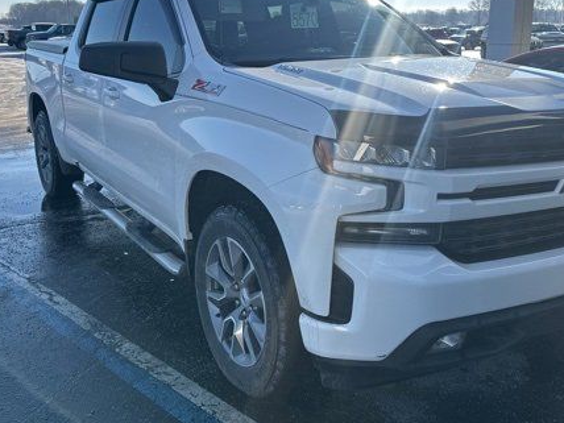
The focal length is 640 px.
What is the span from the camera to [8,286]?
4544 millimetres

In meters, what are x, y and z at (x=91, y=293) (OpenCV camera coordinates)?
(-1.31, 0.56, 4.45)

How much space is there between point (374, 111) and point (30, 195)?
17.9 ft

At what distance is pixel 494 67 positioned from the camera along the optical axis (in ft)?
11.8

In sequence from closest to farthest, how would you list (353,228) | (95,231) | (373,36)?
1. (353,228)
2. (373,36)
3. (95,231)

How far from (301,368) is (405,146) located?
110 centimetres

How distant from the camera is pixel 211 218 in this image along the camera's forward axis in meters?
3.10

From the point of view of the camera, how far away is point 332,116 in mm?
2437

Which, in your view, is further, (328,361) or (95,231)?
(95,231)

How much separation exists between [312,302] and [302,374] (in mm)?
540

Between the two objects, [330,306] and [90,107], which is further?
[90,107]

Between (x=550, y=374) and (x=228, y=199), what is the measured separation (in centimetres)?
190

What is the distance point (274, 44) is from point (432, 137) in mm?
1676

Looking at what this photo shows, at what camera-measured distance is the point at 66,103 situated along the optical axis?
5401 mm

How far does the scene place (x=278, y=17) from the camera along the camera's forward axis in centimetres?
394

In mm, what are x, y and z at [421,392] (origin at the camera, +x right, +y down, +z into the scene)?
(689, 892, 3246)

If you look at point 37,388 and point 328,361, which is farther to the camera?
point 37,388

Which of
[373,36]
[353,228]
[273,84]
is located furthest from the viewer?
[373,36]

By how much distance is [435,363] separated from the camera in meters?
2.48

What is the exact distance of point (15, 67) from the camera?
28.6 m

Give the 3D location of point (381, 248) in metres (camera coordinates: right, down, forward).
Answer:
(0.37, 0.13, 2.37)

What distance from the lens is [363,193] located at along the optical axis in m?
2.35

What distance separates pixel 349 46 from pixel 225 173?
5.00ft
